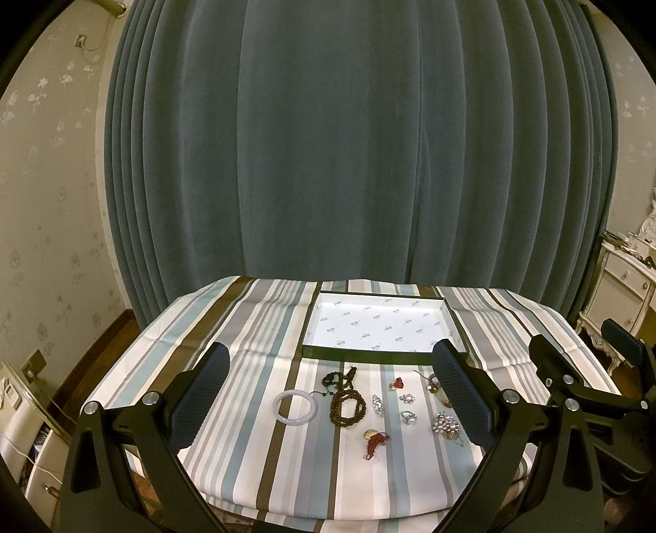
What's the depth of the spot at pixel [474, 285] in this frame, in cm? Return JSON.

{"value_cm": 102.0}

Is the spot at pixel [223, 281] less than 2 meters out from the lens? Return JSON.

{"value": true}

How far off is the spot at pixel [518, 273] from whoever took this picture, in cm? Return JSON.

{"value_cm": 96.8}

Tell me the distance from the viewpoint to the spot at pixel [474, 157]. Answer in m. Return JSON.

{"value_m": 0.804}

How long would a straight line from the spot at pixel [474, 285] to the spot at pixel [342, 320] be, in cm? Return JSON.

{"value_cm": 77.2}

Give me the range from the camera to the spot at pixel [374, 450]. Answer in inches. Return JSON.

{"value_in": 11.2}

